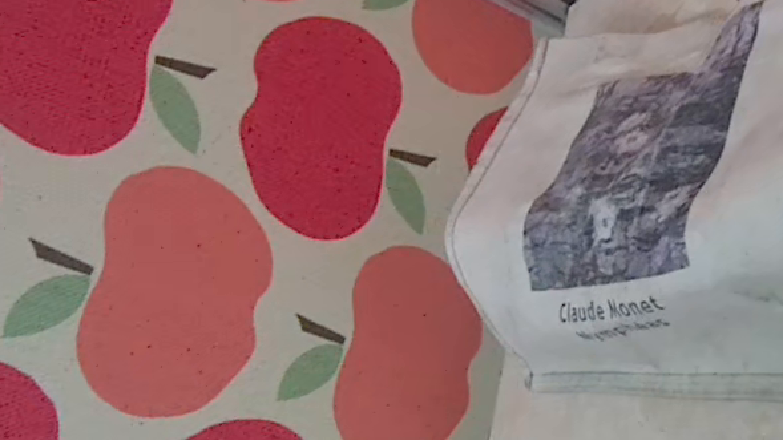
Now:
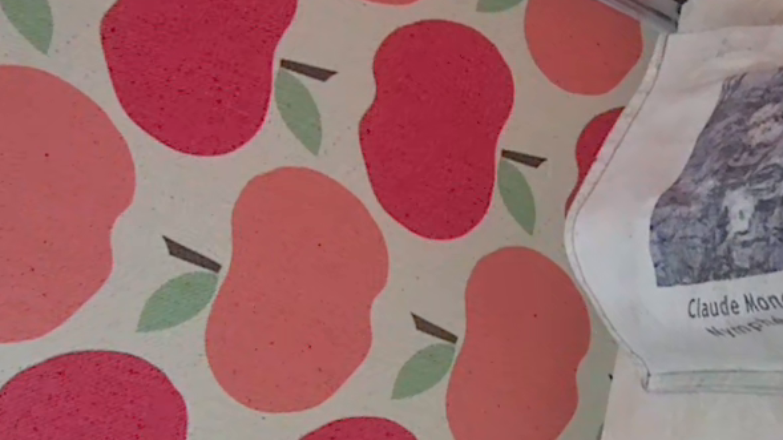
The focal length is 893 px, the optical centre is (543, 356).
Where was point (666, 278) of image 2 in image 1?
[540, 283]
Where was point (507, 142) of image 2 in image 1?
[395, 141]
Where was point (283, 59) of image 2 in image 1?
[158, 55]
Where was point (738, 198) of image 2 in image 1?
[602, 207]
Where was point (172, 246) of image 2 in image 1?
[39, 248]
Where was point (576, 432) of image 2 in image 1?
[466, 431]
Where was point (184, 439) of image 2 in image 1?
out of view
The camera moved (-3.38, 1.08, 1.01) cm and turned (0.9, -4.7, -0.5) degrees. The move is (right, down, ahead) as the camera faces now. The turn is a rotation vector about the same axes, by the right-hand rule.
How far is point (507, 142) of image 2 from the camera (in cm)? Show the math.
Same point in image 1: (395, 141)
Lens distortion: small, but non-square pixels can throw off triangulation
Estimated depth ≈ 82.4 cm
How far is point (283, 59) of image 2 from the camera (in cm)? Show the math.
Same point in image 1: (158, 55)
Lens distortion: small, but non-square pixels can throw off triangulation
Estimated depth ≈ 73.6 cm
